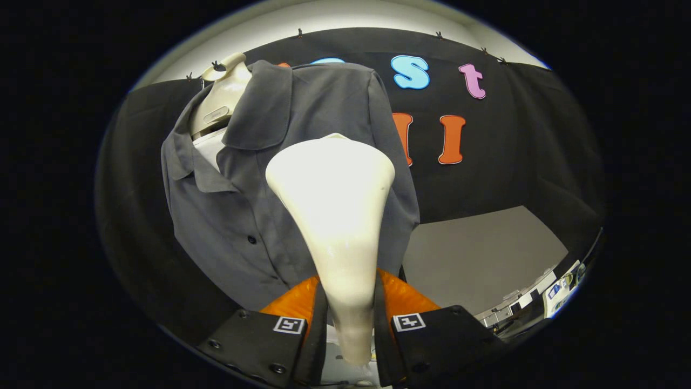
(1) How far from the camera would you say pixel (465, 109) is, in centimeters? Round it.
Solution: 72
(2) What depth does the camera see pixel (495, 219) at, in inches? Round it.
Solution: 17
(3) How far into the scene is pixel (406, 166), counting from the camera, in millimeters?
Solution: 208
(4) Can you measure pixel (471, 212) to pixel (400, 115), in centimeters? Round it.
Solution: 90
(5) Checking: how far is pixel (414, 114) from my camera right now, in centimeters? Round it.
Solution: 77
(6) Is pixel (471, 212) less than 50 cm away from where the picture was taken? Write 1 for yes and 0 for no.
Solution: 0
